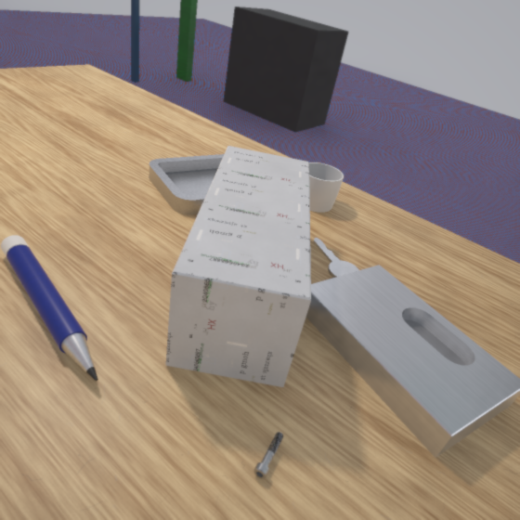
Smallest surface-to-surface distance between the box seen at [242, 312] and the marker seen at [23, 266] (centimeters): 3.4
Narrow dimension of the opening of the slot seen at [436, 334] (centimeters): 2.2
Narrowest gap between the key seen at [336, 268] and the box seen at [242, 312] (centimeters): 1.8
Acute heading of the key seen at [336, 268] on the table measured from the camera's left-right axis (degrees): 76
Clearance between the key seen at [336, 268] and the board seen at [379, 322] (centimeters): 0.6
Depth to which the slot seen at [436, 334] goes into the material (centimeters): 1.0
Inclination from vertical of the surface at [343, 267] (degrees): 90
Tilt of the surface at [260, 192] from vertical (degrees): 90
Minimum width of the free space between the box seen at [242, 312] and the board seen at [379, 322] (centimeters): 0.7
